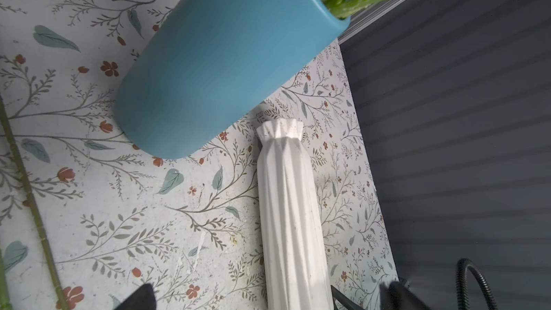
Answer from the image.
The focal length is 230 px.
**Question:** Find the gripper-frame vertical offset from the pointing axis to the white vase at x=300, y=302.
**Answer:** Looks like 165 mm down.

**Question:** The white vase sideways from the fingers: how far?
**Answer:** 38 mm to the right, more or less.

**Question:** Could you tell me how far to the left or right the stem at x=58, y=294 is from the fingers?
**Answer:** 160 mm to the left or so.

**Question:** The stem at x=58, y=294 — how far ahead of the fingertips along the approach axis?
**Answer:** Approximately 57 mm.

**Question:** Along the gripper's pointing direction, would the white vase lie beyond a 300 mm advance? Return a boolean.
**Answer:** False

